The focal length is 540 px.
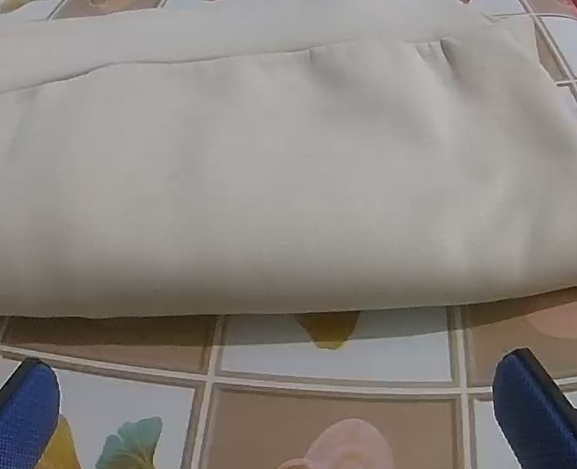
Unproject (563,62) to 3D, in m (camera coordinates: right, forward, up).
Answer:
(0.183, 0.312, 0.112)

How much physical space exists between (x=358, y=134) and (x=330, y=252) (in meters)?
0.066

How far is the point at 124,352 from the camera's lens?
0.689 feet

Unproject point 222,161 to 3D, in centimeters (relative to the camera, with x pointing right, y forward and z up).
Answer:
(-2.7, 21.8, 3.0)

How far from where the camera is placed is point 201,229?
19.8 centimetres

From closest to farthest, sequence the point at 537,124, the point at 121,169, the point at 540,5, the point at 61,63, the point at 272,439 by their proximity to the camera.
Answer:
the point at 272,439, the point at 121,169, the point at 537,124, the point at 61,63, the point at 540,5

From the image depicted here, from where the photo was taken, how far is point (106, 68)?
25.4cm

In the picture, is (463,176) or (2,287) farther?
(463,176)

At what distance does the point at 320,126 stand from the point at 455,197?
0.220 ft

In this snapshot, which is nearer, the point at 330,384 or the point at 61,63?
the point at 330,384

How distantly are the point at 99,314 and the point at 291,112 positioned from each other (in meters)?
0.121

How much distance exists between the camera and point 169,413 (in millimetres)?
193

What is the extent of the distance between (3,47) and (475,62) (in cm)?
28.5

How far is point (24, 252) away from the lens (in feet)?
0.633

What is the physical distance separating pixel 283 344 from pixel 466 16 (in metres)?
0.224

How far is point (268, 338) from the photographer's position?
0.702 feet

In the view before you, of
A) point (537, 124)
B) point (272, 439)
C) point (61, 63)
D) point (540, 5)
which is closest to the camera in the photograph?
point (272, 439)

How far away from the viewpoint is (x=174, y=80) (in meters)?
0.250

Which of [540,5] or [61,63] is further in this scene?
[540,5]

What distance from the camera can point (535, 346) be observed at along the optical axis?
0.650ft

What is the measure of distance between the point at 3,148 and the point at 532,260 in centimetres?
24.2

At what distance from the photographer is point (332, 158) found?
0.737 feet

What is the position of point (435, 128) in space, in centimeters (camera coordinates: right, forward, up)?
(6.9, 24.4, 4.9)
